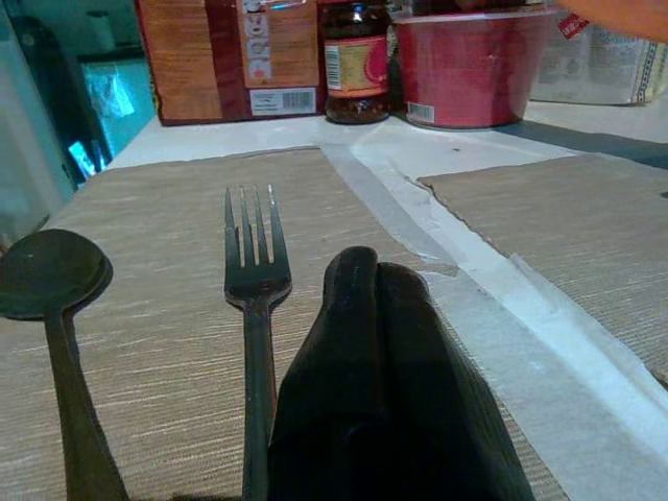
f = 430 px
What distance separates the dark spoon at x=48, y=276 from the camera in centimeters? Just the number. 16.0
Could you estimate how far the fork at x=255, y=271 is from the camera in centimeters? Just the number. 16.6
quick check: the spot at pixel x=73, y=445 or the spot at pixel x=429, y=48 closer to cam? spot at pixel x=73, y=445
